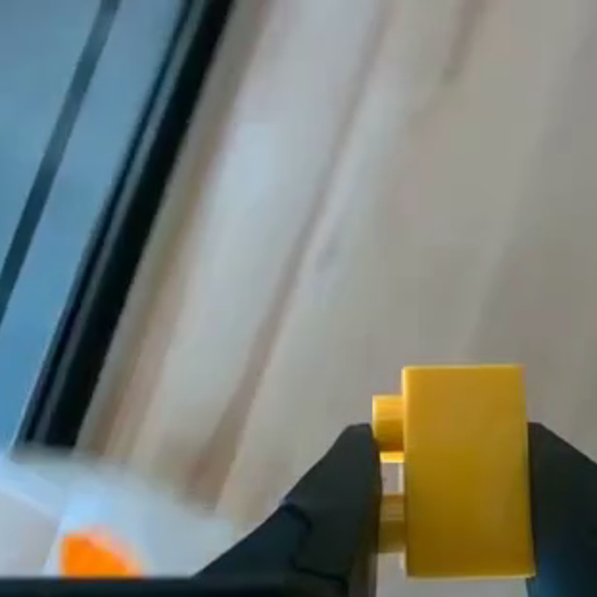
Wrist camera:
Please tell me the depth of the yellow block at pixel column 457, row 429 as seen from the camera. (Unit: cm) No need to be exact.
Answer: 10
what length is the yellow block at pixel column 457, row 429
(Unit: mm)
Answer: 31
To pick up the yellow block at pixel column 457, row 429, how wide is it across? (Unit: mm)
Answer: 18
